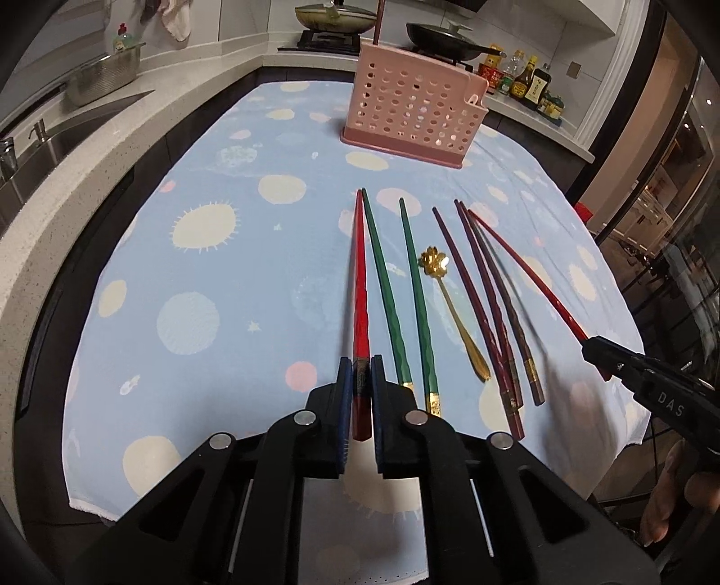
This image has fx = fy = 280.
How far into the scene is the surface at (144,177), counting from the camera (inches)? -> Roughly 9.7 inches from the viewpoint.
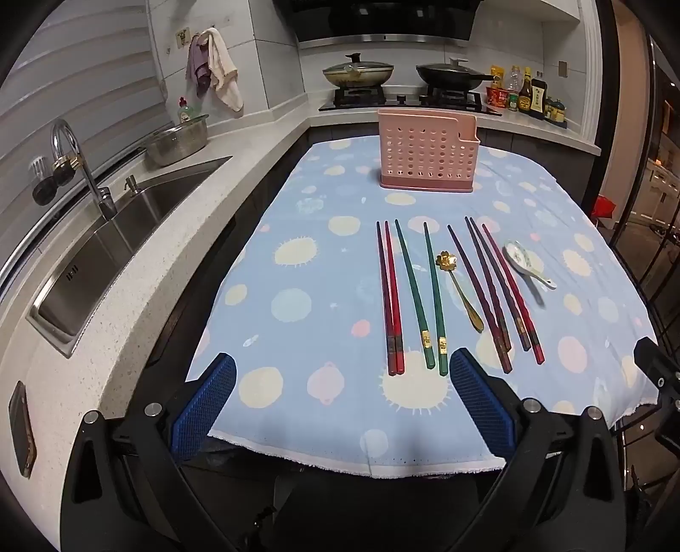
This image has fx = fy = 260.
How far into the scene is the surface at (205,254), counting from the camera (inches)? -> Roughly 13.8 inches from the viewpoint.
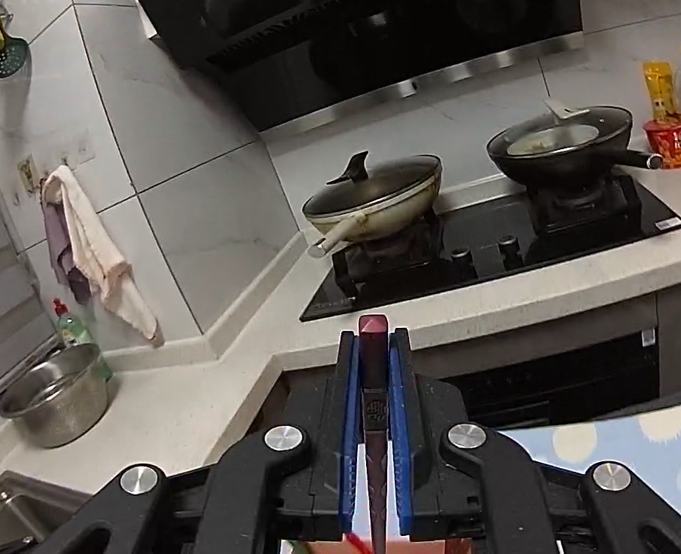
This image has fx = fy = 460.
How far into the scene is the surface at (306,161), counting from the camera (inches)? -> Roughly 50.9 inches from the viewpoint.
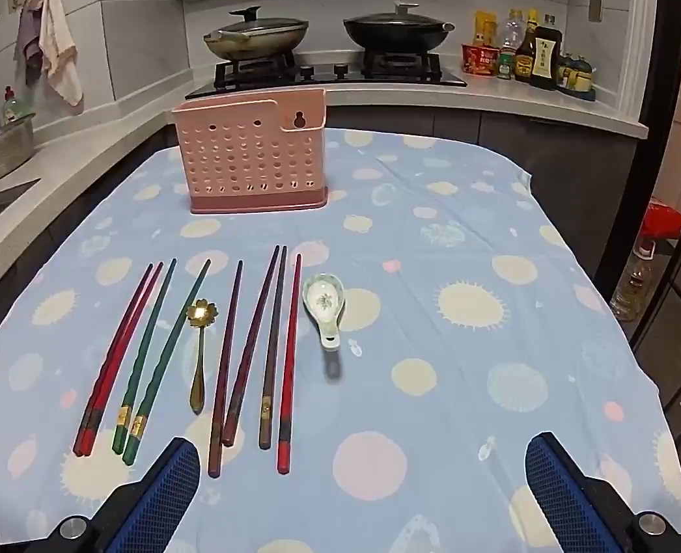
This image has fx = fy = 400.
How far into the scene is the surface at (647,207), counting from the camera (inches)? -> Roughly 40.6 inches from the viewpoint.
